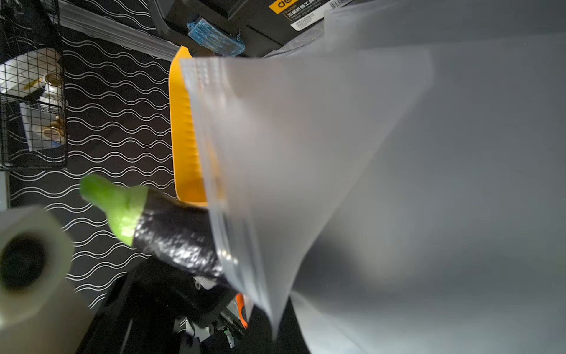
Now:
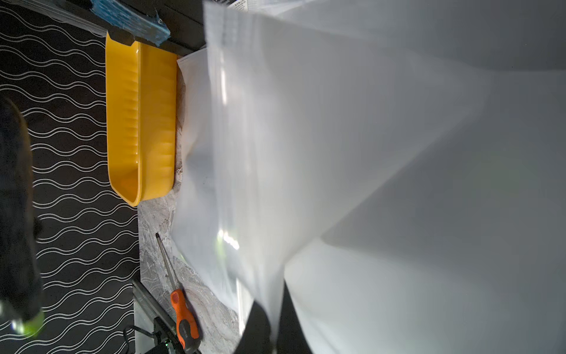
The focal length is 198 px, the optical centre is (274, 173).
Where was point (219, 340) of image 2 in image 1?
hidden
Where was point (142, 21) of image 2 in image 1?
[226, 40]
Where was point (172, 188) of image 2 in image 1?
hidden
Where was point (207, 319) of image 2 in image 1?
hidden
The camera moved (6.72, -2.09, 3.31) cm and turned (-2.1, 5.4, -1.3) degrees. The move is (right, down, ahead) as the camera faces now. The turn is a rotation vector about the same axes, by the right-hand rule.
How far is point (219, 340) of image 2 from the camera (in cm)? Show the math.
Match in image 1: hidden, so can't triangulate
Estimated depth ≈ 33.8 cm
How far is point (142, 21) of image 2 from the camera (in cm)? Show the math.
Match in image 1: (226, 40)
Lens distortion: small, but non-square pixels can throw off triangulation
Estimated depth ≈ 23.6 cm
